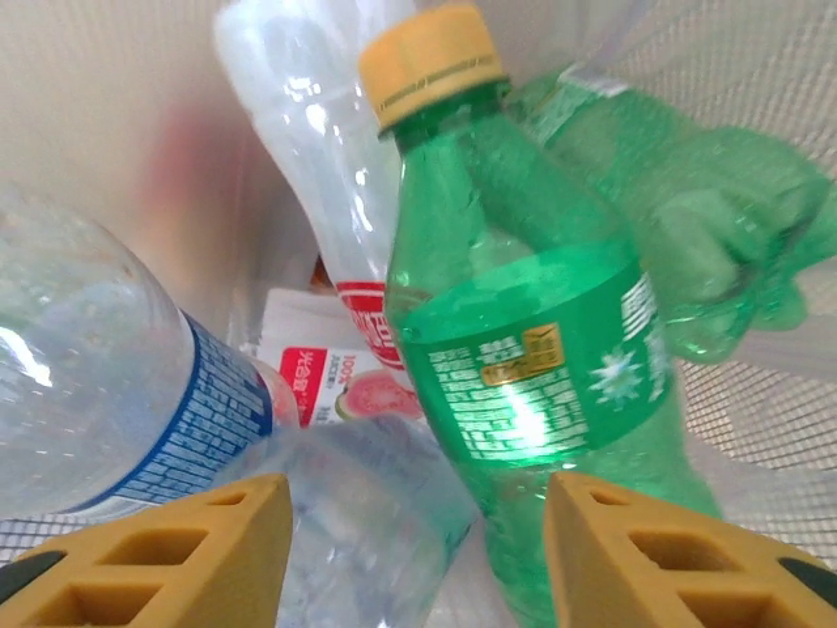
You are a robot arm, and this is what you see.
### Tell me if the tool tip is pointed at the yellow-capped green bottle located at (x=523, y=380) with no more than 1 centimeter of miss.
No.

### Report the distance the yellow-capped green bottle located at (x=523, y=380) lies ahead of the fingertips along the gripper's heading. [cm]
1.8 centimeters.

